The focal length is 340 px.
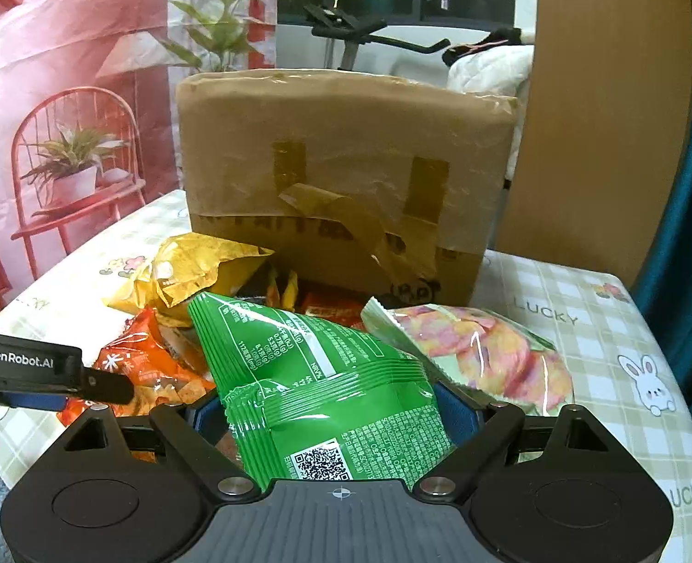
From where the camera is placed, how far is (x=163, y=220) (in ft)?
1.794

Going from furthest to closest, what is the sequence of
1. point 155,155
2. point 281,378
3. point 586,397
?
point 155,155
point 586,397
point 281,378

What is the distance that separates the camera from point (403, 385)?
10.9 centimetres

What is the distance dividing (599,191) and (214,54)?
3.679ft

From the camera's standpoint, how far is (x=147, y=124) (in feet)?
2.774

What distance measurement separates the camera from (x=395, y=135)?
246 mm

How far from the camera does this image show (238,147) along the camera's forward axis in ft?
0.923

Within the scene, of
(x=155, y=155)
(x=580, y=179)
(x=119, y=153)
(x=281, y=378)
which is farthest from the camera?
(x=155, y=155)

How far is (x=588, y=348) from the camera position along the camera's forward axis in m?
0.331

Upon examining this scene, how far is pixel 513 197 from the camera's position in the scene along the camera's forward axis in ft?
2.110

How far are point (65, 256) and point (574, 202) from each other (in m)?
1.335

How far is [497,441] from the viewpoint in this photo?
68 millimetres

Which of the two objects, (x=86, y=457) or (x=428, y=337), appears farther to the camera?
(x=428, y=337)

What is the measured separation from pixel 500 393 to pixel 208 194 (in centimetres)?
30.6

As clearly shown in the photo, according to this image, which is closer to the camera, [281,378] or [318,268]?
[281,378]

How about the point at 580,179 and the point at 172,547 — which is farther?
the point at 580,179

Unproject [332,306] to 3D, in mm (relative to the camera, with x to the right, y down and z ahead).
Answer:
(-13, 25, 335)

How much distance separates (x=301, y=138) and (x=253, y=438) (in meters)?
0.237

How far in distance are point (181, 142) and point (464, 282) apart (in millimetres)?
303

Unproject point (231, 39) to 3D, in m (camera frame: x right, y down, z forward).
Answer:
(-0.368, -0.809, 0.884)

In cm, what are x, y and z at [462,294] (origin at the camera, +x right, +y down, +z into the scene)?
(10.9, 1.1, 30.9)

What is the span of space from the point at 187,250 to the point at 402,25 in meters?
1.630

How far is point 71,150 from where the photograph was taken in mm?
695
